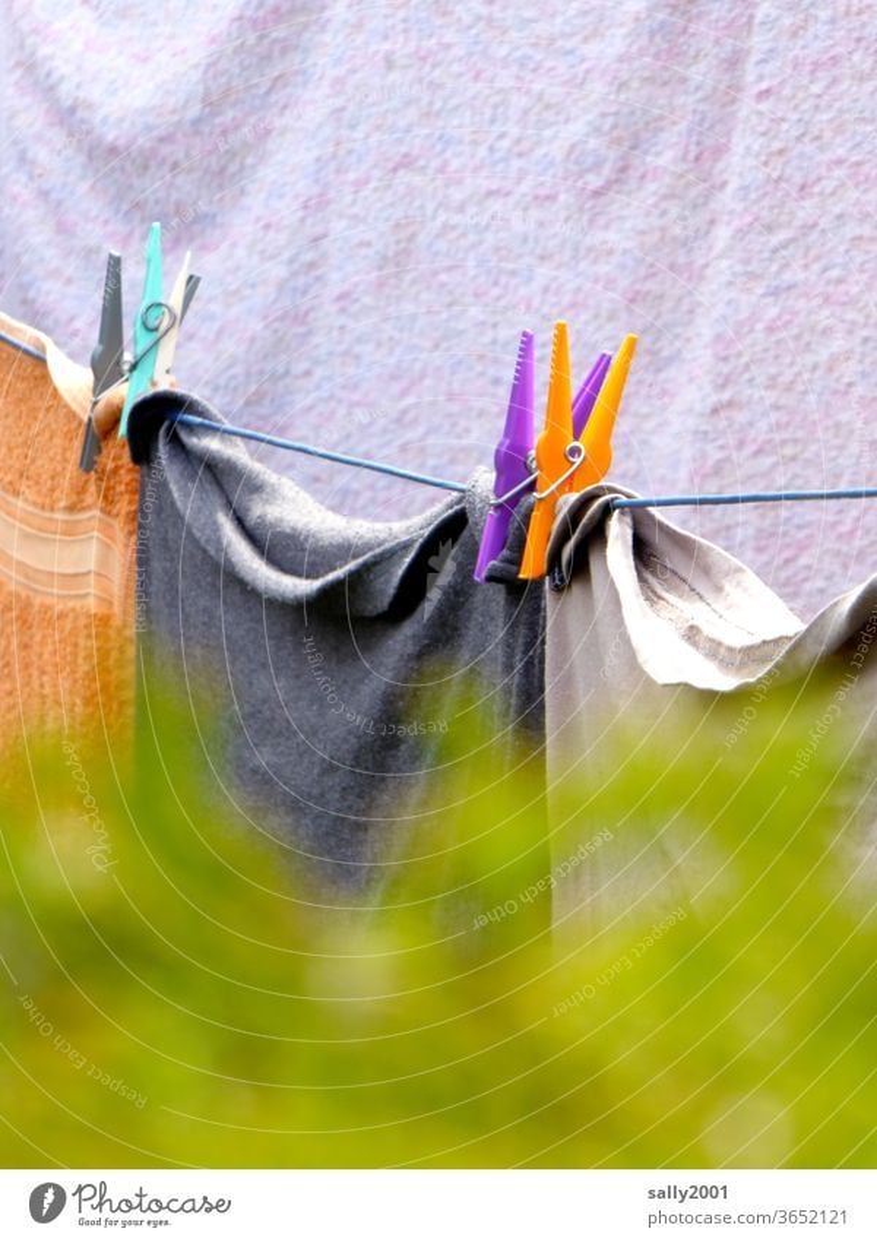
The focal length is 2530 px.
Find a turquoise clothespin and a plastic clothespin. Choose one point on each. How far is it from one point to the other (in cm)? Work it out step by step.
Turquoise clothespin: pixel (145, 326), depth ≈ 86.7 cm
Plastic clothespin: pixel (550, 458), depth ≈ 74.3 cm
Gap across the image ≈ 14.3 cm
Depth gap = 86.7 − 74.3 = 12.4 cm
Total distance = √(gap across the image² + depth gap²) = √(14.3² + 12.4²) = 18.9 cm
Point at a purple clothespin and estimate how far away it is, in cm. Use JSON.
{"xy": [510, 458], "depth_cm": 74.2}
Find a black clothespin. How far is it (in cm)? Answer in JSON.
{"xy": [114, 353], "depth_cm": 89.1}
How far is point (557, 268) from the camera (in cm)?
98.8
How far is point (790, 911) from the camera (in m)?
0.382
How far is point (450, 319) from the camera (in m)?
1.010
